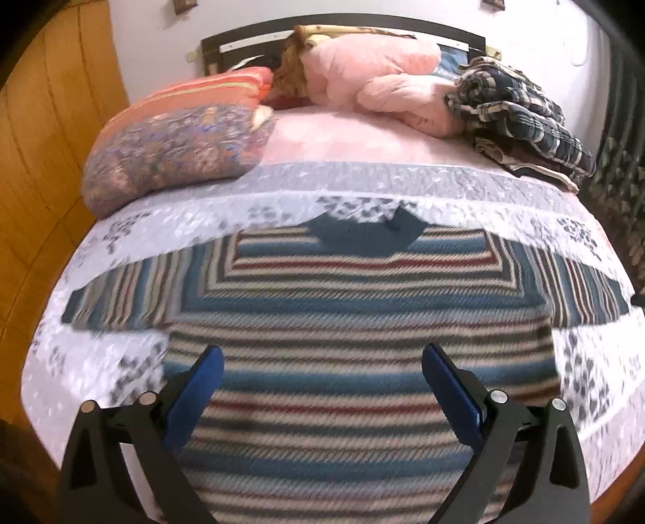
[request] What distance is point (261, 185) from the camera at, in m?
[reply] 0.501 metres
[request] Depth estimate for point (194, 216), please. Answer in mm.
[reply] 458 millimetres
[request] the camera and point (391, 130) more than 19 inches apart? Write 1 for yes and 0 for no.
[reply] 1
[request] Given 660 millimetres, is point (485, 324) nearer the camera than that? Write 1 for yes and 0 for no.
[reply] 1
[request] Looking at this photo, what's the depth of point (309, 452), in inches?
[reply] 7.8 inches
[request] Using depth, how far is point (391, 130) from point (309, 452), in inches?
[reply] 33.6 inches
